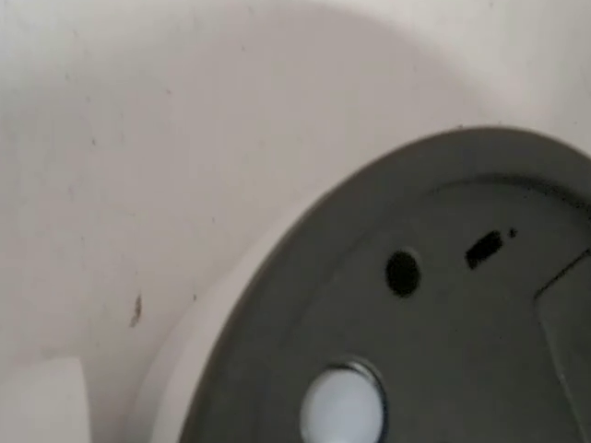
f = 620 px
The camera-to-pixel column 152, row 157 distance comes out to 12.8 cm.
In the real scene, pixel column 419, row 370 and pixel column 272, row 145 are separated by 6.5 cm, point to point.
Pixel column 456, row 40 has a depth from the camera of 18.0 cm.
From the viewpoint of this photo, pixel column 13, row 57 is 11.6 cm away.
